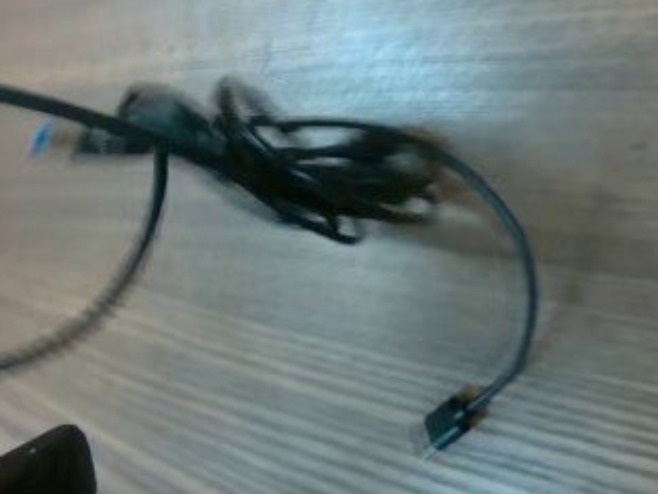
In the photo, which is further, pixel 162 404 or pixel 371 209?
pixel 162 404

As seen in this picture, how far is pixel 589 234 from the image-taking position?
23.3cm

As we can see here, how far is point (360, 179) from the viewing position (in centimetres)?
29.7

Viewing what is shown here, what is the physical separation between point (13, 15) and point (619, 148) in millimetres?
442

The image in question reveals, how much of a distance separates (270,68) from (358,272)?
0.364 feet

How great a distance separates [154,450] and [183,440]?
0.094 ft

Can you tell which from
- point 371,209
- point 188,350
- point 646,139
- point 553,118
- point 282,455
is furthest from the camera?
point 188,350

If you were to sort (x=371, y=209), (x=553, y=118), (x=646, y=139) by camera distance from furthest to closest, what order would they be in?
(x=371, y=209) → (x=553, y=118) → (x=646, y=139)

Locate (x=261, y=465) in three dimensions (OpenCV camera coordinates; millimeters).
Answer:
(-32, 108, 351)

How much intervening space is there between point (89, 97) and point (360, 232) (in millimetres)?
229

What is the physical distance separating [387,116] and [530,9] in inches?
2.96

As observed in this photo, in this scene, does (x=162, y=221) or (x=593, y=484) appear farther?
(x=162, y=221)

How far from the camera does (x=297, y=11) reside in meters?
0.321

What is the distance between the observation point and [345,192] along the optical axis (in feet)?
0.984

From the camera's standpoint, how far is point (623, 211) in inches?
8.84

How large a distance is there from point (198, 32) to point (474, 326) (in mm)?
219

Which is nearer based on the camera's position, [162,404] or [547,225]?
[547,225]

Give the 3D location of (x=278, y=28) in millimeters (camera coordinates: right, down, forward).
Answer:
(-23, -106, 330)

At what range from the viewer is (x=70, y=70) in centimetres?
45.3

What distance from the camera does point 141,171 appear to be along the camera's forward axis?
0.406 metres

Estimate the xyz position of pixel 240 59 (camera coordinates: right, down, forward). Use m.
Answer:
(-0.043, -0.095, 0.348)

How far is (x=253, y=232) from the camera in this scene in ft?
1.138

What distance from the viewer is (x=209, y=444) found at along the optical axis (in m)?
0.377
